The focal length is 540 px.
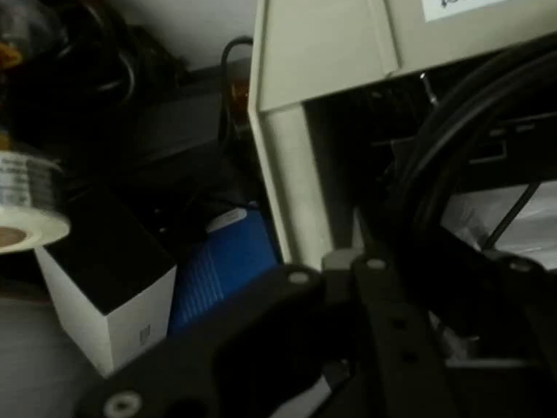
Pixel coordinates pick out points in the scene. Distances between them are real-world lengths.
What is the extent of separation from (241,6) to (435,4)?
129mm

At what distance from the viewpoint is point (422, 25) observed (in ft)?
0.580

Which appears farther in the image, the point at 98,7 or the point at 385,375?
the point at 98,7

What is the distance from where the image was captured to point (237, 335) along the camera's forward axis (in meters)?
0.099

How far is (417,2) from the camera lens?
17.8 centimetres

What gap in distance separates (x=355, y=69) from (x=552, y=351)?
0.404 feet

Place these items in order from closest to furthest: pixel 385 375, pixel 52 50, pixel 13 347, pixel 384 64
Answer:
1. pixel 385 375
2. pixel 384 64
3. pixel 52 50
4. pixel 13 347

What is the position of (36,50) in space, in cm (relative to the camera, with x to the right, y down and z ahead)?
(-9.3, -6.1, 21.2)

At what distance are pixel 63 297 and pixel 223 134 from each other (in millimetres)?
141

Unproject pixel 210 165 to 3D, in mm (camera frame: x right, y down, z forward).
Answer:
(-40, -26, 320)

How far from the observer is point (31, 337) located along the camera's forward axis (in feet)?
1.245

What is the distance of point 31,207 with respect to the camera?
19.0 cm

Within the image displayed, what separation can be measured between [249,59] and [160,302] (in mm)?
153

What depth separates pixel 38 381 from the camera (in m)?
0.383

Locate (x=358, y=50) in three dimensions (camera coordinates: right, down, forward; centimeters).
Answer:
(2.8, -5.5, 18.5)

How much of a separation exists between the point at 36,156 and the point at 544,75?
0.168m

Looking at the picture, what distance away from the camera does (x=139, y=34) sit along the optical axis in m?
0.280

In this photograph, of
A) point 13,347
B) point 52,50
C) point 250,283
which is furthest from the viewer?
point 13,347

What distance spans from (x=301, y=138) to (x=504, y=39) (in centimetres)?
7.4

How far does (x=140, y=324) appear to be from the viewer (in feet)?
1.064

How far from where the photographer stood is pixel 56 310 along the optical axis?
0.382m

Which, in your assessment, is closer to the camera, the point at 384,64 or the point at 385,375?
the point at 385,375

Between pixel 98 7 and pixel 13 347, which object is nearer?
pixel 98 7
